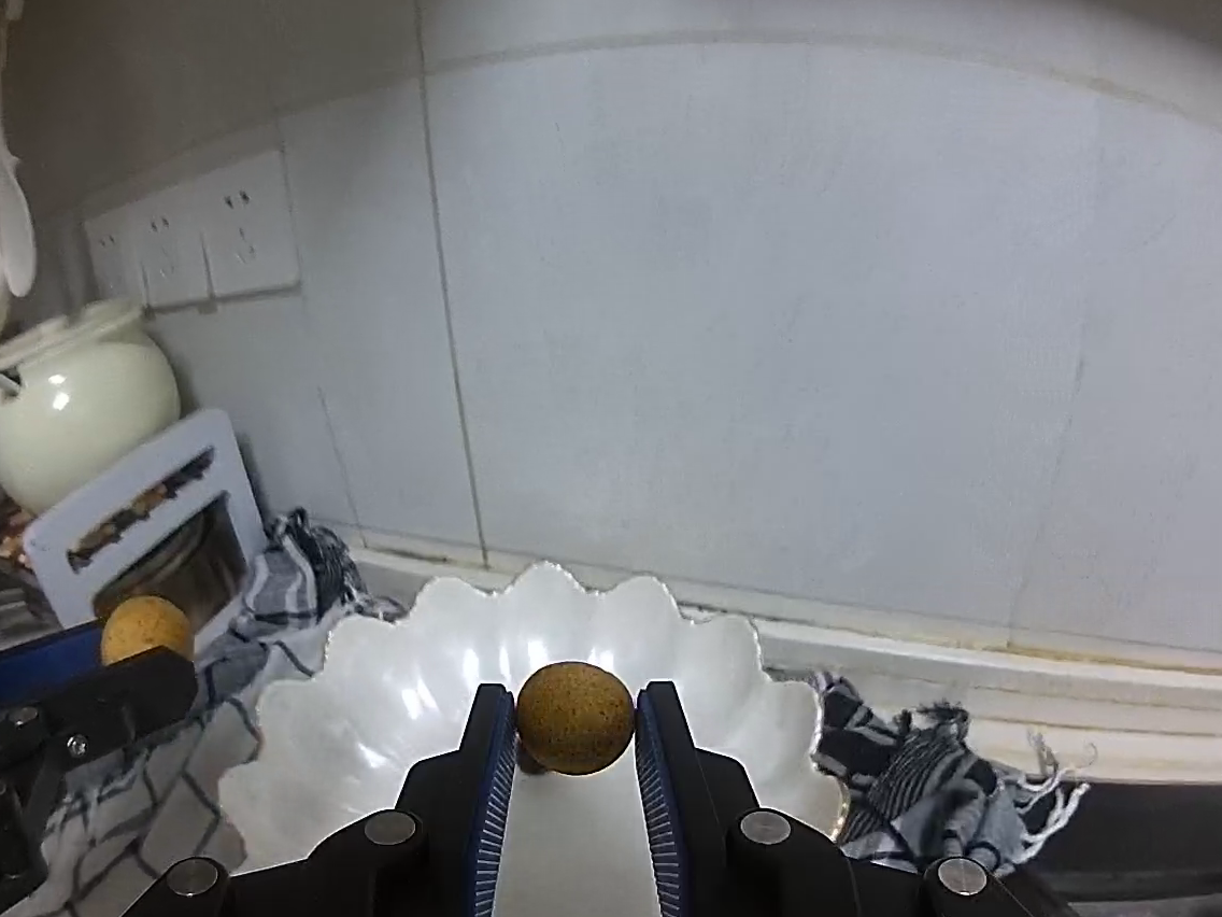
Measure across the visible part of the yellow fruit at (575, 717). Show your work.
Real size ≈ 2.1 cm
Endpoints: (575, 662), (575, 773)
Size in pixels = 773 − 662 = 111 px
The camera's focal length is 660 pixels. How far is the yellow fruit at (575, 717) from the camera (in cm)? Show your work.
Depth = focal length × real size / size in pixels = 660 × 2.1 / 111 = 12.5 cm
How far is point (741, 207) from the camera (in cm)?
27.3
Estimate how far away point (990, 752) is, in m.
0.325
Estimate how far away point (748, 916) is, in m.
0.068
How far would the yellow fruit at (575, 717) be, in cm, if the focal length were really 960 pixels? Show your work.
Depth = focal length × real size / size in pixels = 960 × 2.1 / 111 = 18.2 cm
